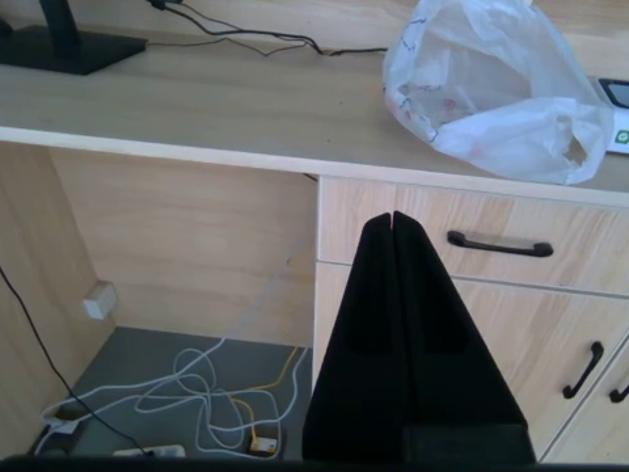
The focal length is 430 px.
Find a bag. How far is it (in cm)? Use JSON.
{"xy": [490, 93], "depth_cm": 65.7}
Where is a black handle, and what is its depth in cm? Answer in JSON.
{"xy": [569, 391], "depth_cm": 71.1}
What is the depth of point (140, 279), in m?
1.366
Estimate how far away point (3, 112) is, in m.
0.497
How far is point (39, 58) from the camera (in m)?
0.666
